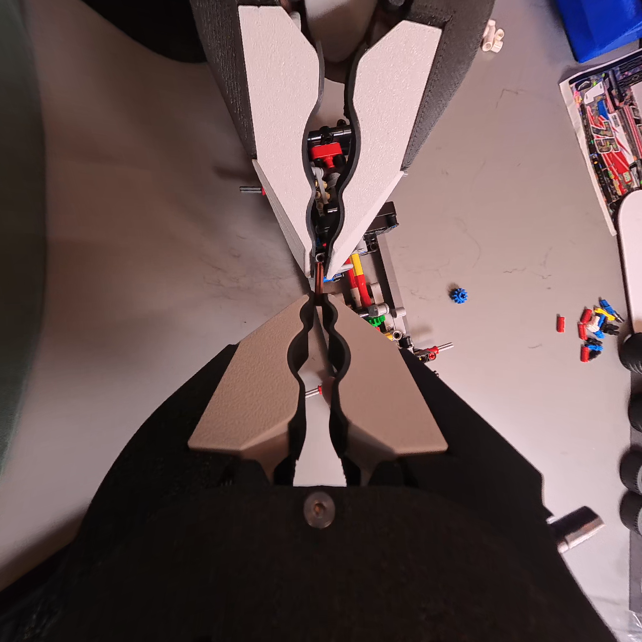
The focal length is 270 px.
Depth-wise, which is further back, the surface at (593,139) or the surface at (361,133)?
=> the surface at (593,139)
how far is the surface at (35,434) from the surface at (606,423) in real life
Measure in cm. No need to be exact.
=> 51 centimeters
Does the gap between the lens and the surface at (35,434) exceed 40 centimeters? Return a boolean.
=> false
Let me know the depth of the surface at (524,231). Measure in cm. No need to be exact.
=> 26 centimeters
Where along the depth axis is the surface at (558,507), counting from the camera? Measure in cm. No need to be exact.
=> 27 centimeters
What's the camera depth reading for the surface at (543,375)? Measure in cm. No need to be exact.
=> 27 centimeters
